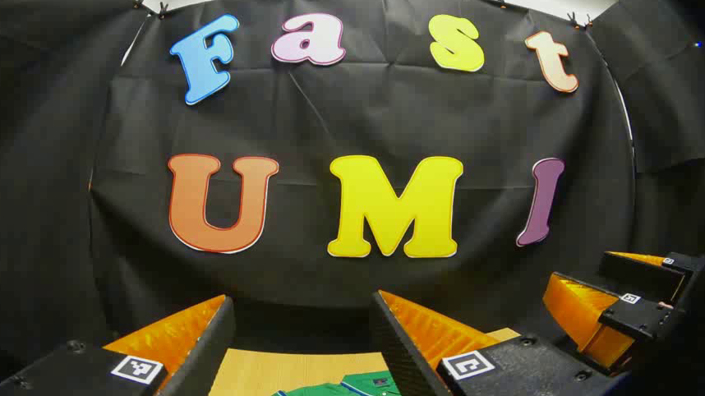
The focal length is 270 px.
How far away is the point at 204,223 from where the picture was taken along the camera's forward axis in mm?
547

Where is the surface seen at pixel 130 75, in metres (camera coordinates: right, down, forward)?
(-0.645, -0.410, 0.481)

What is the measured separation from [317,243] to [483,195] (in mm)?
449

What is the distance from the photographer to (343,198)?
59.2cm

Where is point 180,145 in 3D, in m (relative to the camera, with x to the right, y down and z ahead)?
(-0.433, -0.148, 0.545)

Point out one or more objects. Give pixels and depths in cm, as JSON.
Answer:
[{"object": "black cloth wall", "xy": [352, 123], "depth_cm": 59.4}]

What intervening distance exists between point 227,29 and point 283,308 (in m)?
0.898

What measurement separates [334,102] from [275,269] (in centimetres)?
47.6

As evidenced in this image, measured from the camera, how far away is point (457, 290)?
649 mm

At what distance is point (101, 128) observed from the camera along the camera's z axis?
45.7cm

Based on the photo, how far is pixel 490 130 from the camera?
0.638 meters

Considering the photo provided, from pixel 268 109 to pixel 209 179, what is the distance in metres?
0.245

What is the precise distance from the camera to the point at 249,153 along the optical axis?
0.576m

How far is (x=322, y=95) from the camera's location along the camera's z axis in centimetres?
58.7

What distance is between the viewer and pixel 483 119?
0.634 m
